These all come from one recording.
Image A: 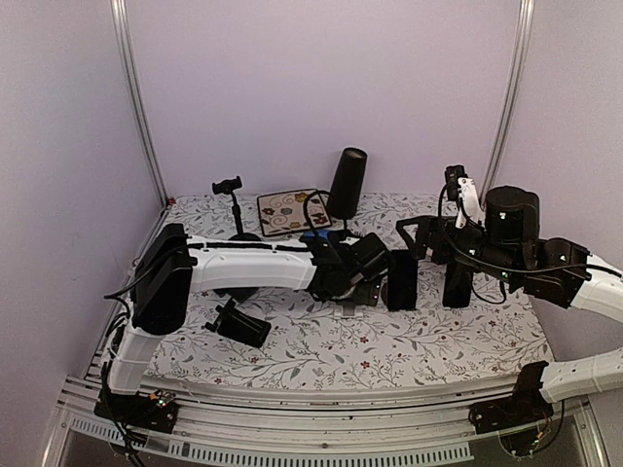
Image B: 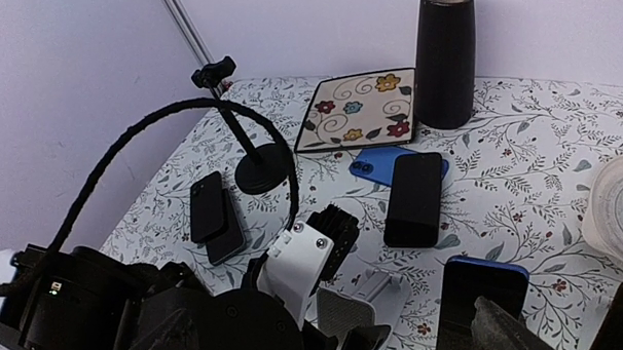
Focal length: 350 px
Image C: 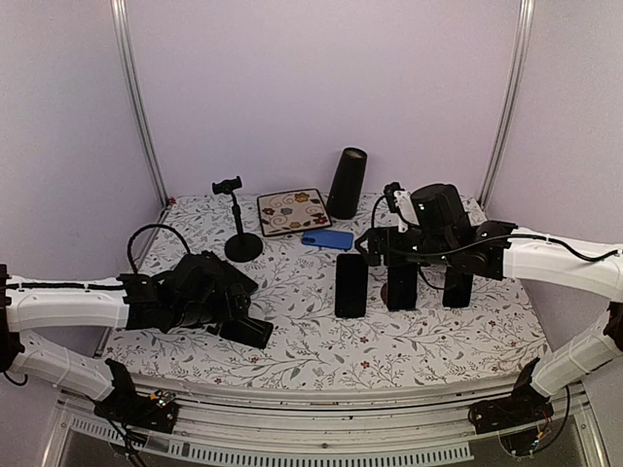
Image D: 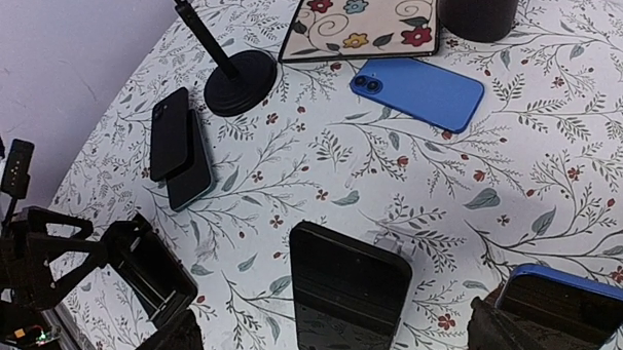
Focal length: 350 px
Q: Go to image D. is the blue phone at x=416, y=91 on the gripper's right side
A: yes
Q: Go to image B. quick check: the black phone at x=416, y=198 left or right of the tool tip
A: I'd say right.
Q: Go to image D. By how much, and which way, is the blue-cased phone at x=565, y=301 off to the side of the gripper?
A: 11.5 cm to the right or so.
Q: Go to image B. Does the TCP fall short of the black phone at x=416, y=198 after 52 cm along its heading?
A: no
